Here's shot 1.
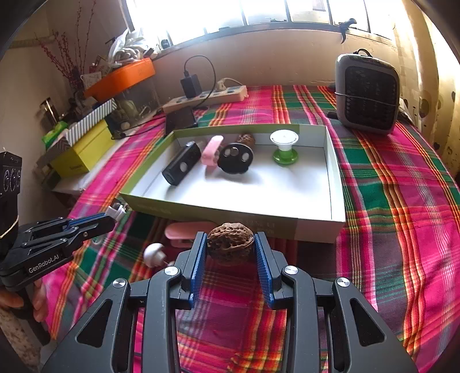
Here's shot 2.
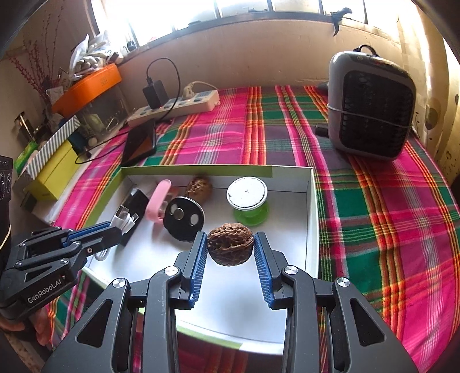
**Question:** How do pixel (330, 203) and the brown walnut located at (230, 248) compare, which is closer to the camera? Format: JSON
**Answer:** {"answer": "brown walnut located at (230, 248)"}

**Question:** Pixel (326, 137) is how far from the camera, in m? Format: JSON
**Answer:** {"answer_m": 0.222}

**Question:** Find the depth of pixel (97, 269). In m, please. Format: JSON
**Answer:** {"answer_m": 0.156}

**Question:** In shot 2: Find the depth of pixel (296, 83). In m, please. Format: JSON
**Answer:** {"answer_m": 0.399}

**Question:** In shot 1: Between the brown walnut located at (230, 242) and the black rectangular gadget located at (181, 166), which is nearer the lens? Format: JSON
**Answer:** {"answer": "brown walnut"}

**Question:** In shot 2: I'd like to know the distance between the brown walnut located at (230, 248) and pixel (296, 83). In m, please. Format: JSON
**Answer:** {"answer_m": 0.484}

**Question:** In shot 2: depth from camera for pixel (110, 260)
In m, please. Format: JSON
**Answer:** {"answer_m": 0.162}

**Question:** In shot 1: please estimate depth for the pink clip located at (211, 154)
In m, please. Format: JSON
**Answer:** {"answer_m": 0.225}

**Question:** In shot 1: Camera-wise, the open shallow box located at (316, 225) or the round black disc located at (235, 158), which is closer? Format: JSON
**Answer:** {"answer": "open shallow box"}

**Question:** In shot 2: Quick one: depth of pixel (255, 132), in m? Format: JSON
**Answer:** {"answer_m": 0.258}

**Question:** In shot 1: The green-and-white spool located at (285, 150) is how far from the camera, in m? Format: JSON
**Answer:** {"answer_m": 0.201}

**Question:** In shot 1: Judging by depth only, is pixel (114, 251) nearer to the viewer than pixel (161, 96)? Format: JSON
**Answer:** {"answer": true}

